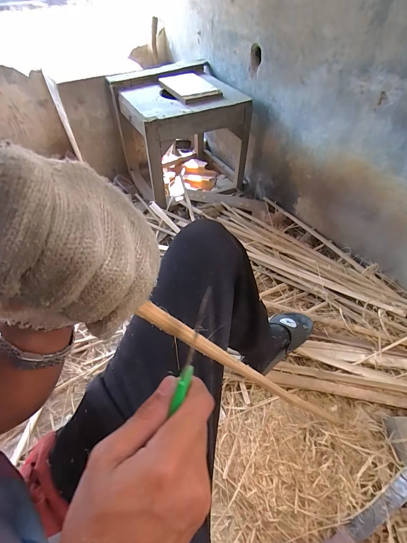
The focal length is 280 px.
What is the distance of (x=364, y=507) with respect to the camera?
52.8 centimetres

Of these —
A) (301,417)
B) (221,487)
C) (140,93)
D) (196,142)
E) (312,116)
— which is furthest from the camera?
(196,142)

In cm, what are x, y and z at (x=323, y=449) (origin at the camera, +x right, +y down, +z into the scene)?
(26.3, 39.1, 61.5)

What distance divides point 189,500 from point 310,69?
3.496 ft

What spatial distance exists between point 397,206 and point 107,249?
913mm

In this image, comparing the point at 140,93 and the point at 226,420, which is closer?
the point at 226,420

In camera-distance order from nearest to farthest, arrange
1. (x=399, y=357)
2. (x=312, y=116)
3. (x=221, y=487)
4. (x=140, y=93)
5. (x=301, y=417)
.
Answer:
(x=221, y=487), (x=301, y=417), (x=399, y=357), (x=312, y=116), (x=140, y=93)

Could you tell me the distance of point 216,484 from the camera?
1.962ft

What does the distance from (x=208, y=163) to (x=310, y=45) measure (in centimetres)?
72.5

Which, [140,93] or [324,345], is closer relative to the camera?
[324,345]

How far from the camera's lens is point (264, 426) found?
667 millimetres

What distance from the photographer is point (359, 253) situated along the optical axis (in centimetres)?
96.8

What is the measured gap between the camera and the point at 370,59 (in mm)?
700

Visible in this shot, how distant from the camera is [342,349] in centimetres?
76.9

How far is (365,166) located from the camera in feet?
2.668

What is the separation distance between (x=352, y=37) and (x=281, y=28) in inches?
10.55

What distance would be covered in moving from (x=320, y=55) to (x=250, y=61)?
1.109ft

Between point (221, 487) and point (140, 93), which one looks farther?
point (140, 93)

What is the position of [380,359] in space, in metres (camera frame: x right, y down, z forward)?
(0.465, 0.231, 0.736)

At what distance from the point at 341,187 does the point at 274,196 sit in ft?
1.129

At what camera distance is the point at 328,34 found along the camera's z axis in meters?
0.756

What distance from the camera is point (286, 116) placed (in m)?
0.986

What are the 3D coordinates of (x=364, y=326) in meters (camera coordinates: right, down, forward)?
(0.456, 0.156, 0.794)
